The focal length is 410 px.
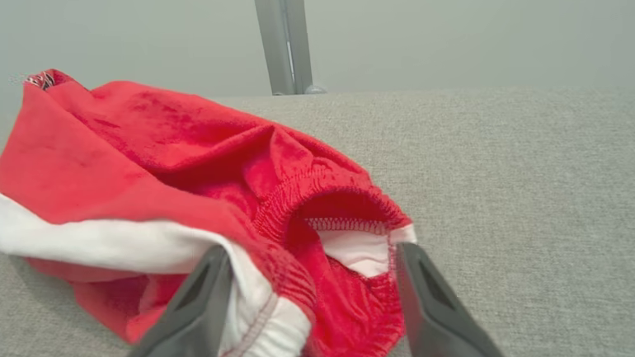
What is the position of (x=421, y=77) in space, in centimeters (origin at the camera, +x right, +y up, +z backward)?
(16.1, 15.3, -65.6)

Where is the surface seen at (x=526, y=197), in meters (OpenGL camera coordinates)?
(0.111, -0.011, -0.221)

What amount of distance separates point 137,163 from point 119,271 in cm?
5.7

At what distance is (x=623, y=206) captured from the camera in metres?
0.210

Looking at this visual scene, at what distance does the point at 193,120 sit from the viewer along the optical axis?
20.0 centimetres

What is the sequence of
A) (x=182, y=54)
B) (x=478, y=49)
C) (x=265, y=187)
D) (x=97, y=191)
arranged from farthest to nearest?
(x=182, y=54)
(x=478, y=49)
(x=265, y=187)
(x=97, y=191)

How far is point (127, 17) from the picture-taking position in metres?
0.666

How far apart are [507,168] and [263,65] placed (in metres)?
0.512

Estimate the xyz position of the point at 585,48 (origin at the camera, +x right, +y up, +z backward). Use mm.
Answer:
(369, 178, -592)

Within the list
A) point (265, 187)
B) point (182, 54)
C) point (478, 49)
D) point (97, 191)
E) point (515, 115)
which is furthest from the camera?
point (182, 54)

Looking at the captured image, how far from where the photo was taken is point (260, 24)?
0.647 metres

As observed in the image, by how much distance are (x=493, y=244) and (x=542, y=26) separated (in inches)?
20.05

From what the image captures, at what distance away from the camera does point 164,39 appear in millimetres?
678

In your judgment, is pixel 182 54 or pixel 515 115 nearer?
pixel 515 115

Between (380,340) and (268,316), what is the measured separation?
56mm

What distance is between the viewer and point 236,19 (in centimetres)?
64.6

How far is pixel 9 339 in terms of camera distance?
172 millimetres

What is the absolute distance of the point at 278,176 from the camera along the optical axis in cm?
18.2

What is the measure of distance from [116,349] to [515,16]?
0.623 meters

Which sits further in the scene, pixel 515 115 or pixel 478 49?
pixel 478 49

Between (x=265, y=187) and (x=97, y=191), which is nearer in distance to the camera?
(x=97, y=191)

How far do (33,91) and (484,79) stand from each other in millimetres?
600

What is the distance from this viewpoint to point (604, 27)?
1.881ft
